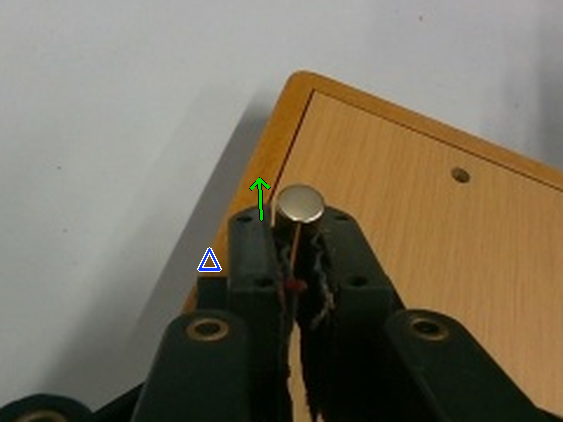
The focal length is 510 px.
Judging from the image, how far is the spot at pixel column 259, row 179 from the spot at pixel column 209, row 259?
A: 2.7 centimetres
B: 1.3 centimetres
A
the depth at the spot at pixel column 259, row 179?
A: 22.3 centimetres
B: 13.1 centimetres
B
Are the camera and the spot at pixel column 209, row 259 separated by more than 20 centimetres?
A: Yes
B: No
B
